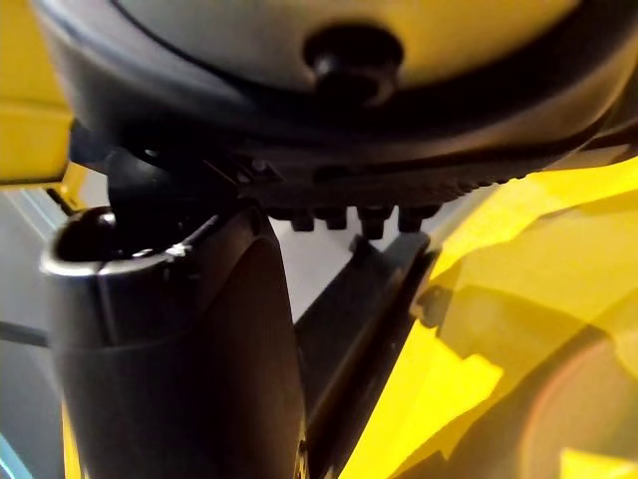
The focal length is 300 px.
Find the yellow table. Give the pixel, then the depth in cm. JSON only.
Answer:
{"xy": [528, 269], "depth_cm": 14.9}

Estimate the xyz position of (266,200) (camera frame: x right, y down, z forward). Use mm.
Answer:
(-15, -11, 79)

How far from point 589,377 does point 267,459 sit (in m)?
0.151

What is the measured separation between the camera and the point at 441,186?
7.2cm

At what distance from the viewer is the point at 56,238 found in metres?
0.051

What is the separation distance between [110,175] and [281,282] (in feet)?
0.140

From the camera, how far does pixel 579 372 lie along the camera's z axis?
5.38 inches

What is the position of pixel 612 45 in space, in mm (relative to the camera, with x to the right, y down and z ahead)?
(46, -32, 47)

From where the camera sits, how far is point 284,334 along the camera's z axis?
0.069 metres

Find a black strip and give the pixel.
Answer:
(359, 310)

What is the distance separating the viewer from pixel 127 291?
41 millimetres

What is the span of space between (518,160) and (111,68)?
3.20 inches

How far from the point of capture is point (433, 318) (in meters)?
0.154

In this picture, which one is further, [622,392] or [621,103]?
[622,392]

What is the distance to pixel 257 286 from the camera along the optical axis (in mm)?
60

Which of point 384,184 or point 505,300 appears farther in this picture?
point 505,300

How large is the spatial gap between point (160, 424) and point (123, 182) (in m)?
0.046

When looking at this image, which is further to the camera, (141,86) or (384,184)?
(384,184)

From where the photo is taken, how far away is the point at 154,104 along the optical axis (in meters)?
0.051
